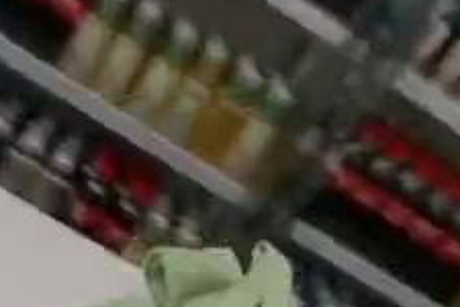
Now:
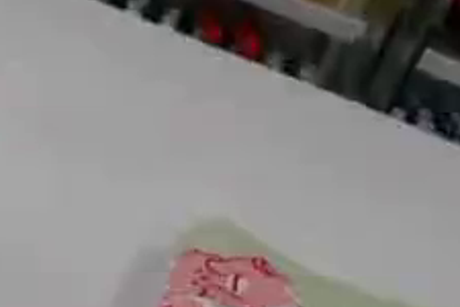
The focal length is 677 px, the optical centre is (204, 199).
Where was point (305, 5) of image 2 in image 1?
[196, 161]
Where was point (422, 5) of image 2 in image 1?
[298, 181]
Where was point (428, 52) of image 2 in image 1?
[301, 222]
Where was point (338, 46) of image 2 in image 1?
[221, 203]
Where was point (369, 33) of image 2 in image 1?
[249, 198]
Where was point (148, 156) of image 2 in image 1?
out of view
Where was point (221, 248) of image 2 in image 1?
out of view
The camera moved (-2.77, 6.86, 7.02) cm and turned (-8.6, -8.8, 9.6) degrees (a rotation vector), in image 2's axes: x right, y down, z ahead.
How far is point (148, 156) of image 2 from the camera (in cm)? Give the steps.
In image 1: out of view, so can't triangulate
Depth by eye ≈ 35.6 cm
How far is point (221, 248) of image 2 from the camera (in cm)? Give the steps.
In image 1: out of view, so can't triangulate
Depth by eye ≈ 30.6 cm
